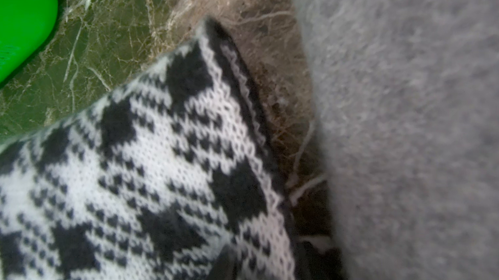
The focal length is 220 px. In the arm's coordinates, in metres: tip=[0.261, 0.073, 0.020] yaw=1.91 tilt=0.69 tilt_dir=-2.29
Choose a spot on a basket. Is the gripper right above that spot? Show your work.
Basket: at (1, 17)
Where the gripper would land: (266, 256)
Offset right in the picture ~ -0.183 m
Offset up in the picture ~ 0.127 m
Picture right, in the arm's axes = (cos(yaw), sin(yaw)) = (cos(1.91), sin(1.91)) = (-0.333, 0.943)
Picture up, in the arm's axes = (-sin(yaw), cos(yaw)) = (-0.943, -0.333)
Move = offset right * picture right + offset up * picture up = -0.183 * (-0.333, 0.943) + 0.127 * (-0.943, -0.333) = (-0.059, -0.215) m
Goal = tip + move = (0.261, 0.073) + (-0.059, -0.215) = (0.202, -0.142) m
Distance to move = sqrt((-0.059)**2 + (-0.215)**2) = 0.223 m
Lined up (within 0.02 m)? 0.223 >= 0.02, so no
